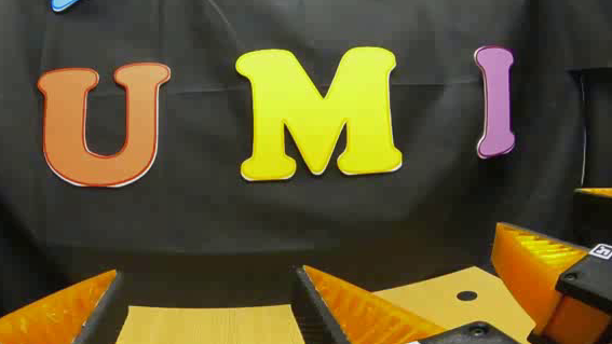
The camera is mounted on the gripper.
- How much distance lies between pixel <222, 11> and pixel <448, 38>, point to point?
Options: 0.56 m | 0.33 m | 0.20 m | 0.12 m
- 0.56 m
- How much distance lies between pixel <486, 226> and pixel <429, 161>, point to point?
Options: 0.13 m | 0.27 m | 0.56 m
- 0.27 m
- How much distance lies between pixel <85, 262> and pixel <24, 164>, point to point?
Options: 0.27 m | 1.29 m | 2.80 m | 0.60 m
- 0.27 m
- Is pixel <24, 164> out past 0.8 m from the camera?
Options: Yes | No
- No
